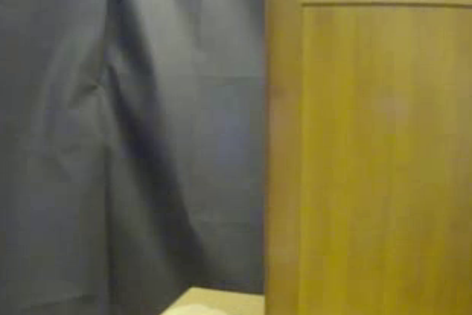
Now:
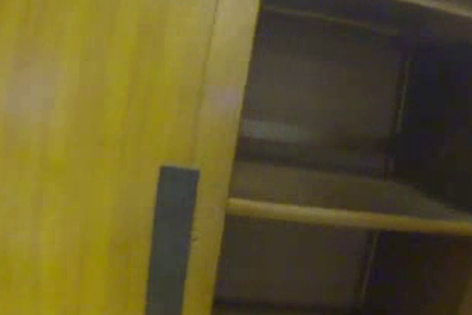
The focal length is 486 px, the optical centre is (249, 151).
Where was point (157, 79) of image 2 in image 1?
out of view
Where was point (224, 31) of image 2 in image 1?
out of view
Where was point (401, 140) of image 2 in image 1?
out of view
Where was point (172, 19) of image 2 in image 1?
out of view
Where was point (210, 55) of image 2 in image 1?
out of view
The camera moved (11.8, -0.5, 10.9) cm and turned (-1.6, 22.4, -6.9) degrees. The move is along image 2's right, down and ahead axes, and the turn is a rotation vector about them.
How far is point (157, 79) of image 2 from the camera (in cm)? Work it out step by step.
In image 1: out of view, so can't triangulate
Depth by eye ≈ 36.9 cm
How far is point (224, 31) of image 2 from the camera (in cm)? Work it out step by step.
In image 1: out of view, so can't triangulate
Depth by eye ≈ 36.6 cm
